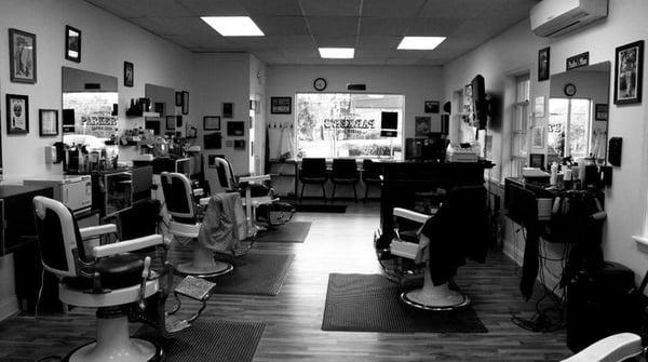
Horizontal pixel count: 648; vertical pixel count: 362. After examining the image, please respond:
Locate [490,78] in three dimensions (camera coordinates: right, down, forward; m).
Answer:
(2.19, -1.35, 7.39)

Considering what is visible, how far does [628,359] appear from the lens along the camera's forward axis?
4.25ft

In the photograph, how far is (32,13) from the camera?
15.2 ft

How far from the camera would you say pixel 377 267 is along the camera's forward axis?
561cm

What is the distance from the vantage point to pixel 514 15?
19.7 ft

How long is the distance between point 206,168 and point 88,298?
6.58 m

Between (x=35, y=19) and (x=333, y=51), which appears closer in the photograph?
(x=35, y=19)

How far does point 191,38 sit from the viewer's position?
26.0 ft

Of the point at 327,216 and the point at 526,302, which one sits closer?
the point at 526,302

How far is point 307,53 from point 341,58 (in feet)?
3.05

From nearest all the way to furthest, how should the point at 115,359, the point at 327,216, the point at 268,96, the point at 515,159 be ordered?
the point at 115,359
the point at 515,159
the point at 327,216
the point at 268,96

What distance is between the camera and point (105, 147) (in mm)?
5871

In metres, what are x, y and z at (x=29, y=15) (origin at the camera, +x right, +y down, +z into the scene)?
(-2.40, -1.35, 4.59)

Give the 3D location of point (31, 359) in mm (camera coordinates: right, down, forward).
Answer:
(-1735, 1058, 3344)

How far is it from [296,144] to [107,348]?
8188 millimetres

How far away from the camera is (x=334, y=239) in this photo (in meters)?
6.99

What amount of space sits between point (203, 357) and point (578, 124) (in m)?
3.43

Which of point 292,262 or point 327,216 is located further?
point 327,216

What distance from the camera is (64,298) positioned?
122 inches

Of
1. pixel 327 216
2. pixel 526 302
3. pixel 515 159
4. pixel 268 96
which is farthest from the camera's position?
pixel 268 96

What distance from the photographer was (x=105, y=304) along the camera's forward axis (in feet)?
9.87

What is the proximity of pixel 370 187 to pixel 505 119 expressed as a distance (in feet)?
14.6

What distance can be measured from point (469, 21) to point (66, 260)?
505cm
